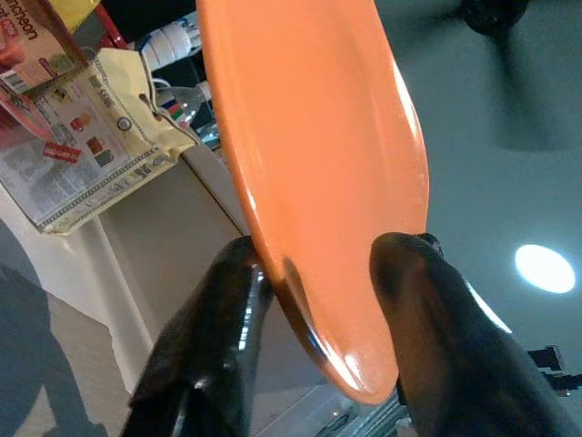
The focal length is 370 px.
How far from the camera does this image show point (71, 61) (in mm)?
343

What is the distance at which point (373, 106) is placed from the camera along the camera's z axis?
21.7cm

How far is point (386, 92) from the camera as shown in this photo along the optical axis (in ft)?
0.742

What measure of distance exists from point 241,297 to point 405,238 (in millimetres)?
46

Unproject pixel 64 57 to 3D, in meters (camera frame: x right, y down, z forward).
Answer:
(-0.215, -0.149, 0.338)

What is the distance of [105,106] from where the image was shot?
1.343 ft

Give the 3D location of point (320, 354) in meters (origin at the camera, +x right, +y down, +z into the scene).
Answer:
(0.007, 0.036, 0.098)

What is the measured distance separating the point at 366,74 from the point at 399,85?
0.116ft

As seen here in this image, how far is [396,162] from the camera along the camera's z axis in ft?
0.732

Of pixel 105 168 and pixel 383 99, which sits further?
pixel 105 168

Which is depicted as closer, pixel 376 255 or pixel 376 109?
pixel 376 255

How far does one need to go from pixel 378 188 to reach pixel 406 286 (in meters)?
0.131

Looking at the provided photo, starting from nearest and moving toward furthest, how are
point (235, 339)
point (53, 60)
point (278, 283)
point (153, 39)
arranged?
point (235, 339), point (278, 283), point (53, 60), point (153, 39)

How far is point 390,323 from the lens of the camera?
0.273ft

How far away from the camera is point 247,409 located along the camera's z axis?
0.206 ft

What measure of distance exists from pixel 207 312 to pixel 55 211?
42.6 centimetres

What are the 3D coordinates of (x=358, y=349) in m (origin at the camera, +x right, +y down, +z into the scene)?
(0.023, 0.048, 0.133)

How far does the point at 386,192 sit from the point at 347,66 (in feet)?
0.238

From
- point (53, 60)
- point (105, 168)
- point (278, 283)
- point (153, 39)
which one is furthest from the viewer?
point (153, 39)

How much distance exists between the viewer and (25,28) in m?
0.318

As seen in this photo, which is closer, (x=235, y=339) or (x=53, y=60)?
(x=235, y=339)

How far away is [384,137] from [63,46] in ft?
1.008

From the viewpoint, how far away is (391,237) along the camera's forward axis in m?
0.097
